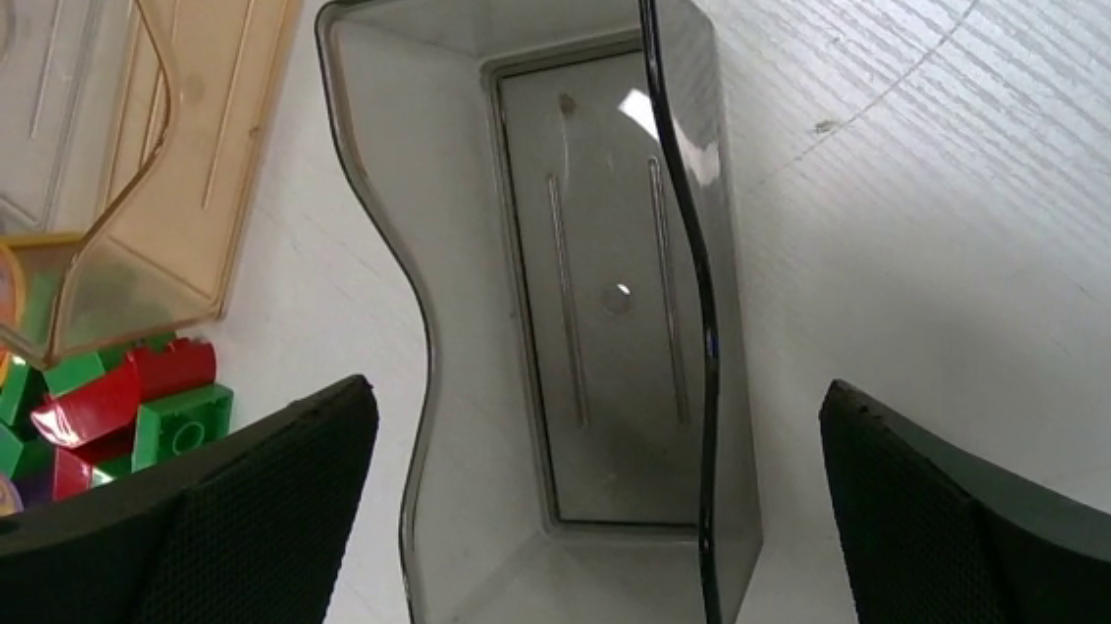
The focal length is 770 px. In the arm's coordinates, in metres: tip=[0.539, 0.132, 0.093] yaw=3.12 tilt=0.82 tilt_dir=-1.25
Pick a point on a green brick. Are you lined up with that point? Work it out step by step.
Green brick: pixel (181, 422)
Going straight down, the gripper lands at: (698, 337)
Offset right in the picture ≈ -0.183 m
Offset up in the picture ≈ -0.040 m
Picture right, in the arm's axes = (cos(yaw), sin(yaw)) = (cos(3.12), sin(3.12)) = (-1.000, 0.022)
Picture up, in the arm's axes = (-sin(yaw), cos(yaw)) = (-0.022, -1.000)
Move = offset right * picture right + offset up * picture up = -0.183 * (-1.000, 0.022) + (-0.040) * (-0.022, -1.000) = (0.184, 0.036) m
New position = tip + move = (0.539, 0.132) + (0.184, 0.036) = (0.723, 0.168) m
Length of the move = sqrt(0.184^2 + 0.036^2) = 0.187 m
Lined up (within 0.02 m)? 0.187 >= 0.02, so no
